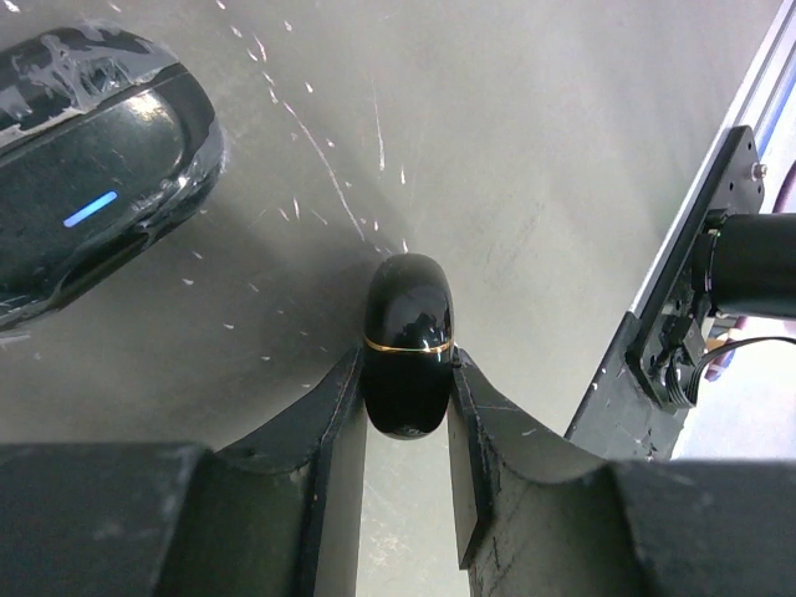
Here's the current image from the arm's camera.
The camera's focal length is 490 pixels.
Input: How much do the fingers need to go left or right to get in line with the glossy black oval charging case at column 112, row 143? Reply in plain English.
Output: I'd say 5.2 centimeters to the left.
